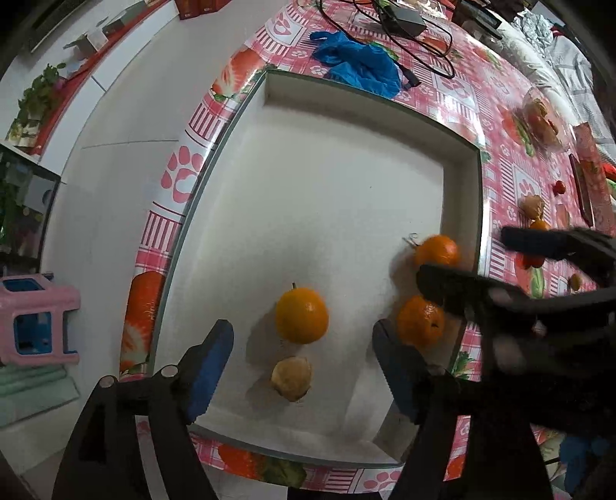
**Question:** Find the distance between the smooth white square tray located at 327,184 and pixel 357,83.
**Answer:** About 12.1 centimetres.

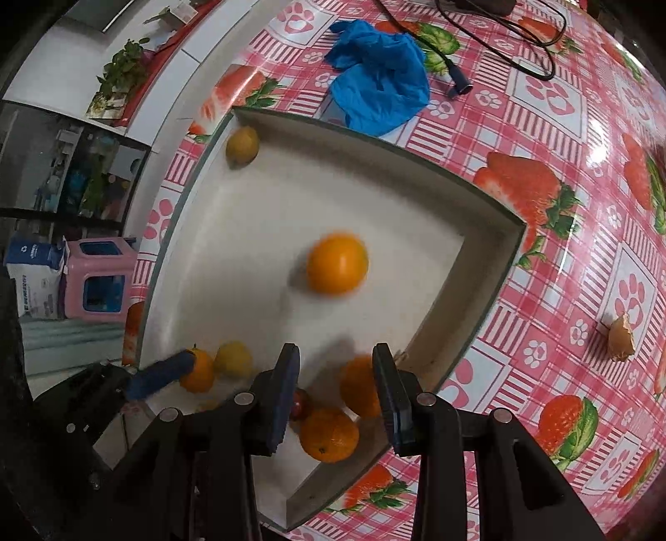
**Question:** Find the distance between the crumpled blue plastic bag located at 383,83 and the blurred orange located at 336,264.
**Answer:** About 13.6 centimetres.

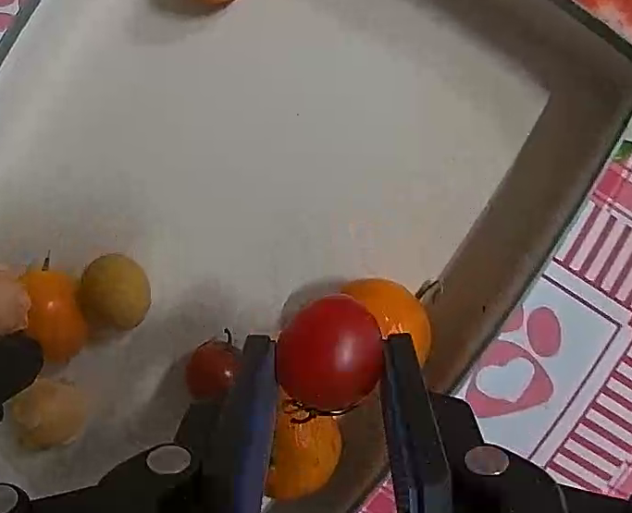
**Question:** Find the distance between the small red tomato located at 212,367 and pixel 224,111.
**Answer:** About 9.2 centimetres.

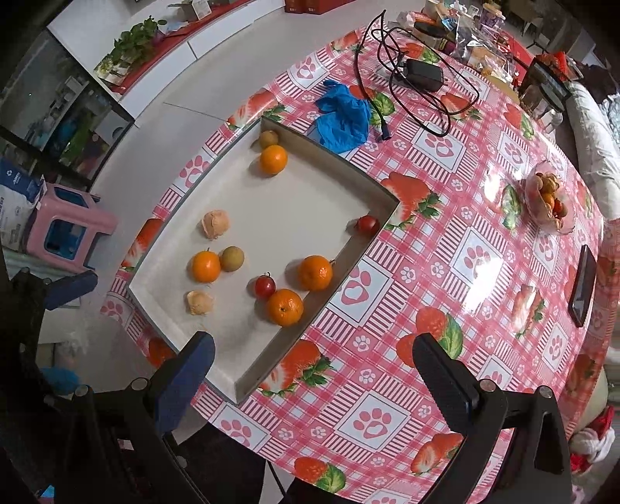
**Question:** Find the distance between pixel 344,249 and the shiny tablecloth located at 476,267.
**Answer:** About 17.8 centimetres.

